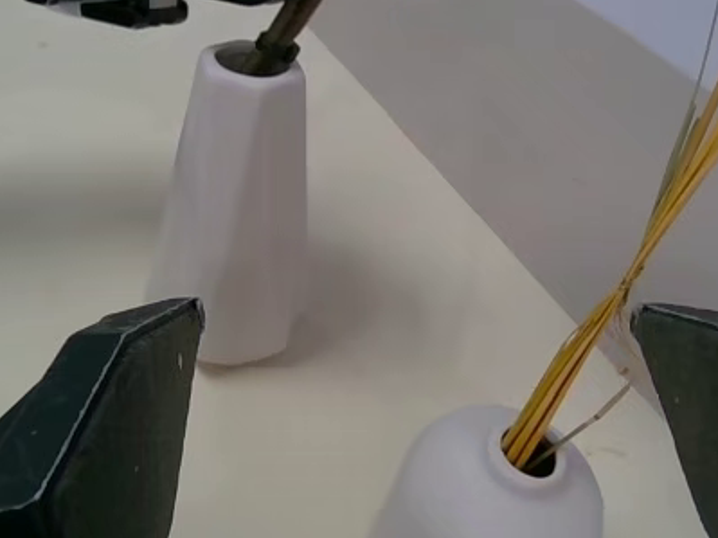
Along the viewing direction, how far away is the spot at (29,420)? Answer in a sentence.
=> In camera coordinates, the spot at (29,420) has a depth of 0.065 m.
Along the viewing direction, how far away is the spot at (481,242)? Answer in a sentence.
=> In camera coordinates, the spot at (481,242) has a depth of 0.480 m.
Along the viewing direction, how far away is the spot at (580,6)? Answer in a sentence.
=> In camera coordinates, the spot at (580,6) has a depth of 0.833 m.
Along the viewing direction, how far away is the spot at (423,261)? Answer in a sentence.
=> In camera coordinates, the spot at (423,261) has a depth of 0.452 m.
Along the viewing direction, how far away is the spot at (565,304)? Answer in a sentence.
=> In camera coordinates, the spot at (565,304) has a depth of 0.449 m.
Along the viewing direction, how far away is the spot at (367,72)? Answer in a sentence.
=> In camera coordinates, the spot at (367,72) has a depth of 0.635 m.
